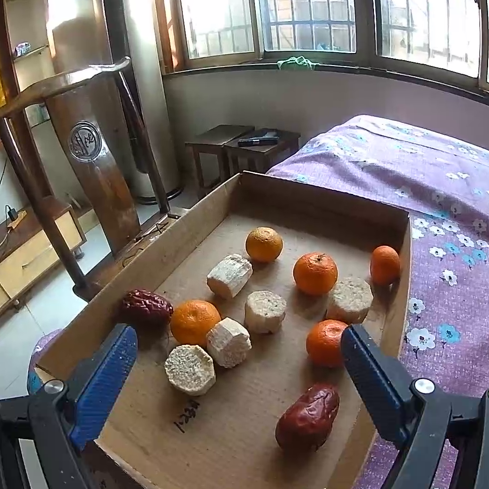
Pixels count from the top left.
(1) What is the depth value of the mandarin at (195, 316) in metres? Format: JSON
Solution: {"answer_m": 0.184}
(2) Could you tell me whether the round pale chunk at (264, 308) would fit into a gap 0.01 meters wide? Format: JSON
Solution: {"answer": false}
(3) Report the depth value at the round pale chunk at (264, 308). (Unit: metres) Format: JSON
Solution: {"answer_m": 0.194}
